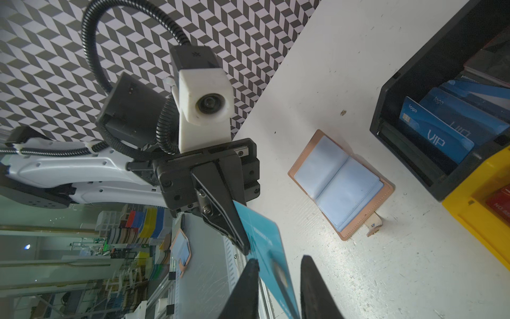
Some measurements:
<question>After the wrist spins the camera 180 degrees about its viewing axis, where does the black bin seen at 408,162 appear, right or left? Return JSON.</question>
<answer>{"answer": "left"}</answer>
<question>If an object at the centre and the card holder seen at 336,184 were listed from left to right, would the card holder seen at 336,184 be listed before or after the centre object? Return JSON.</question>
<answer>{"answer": "after"}</answer>
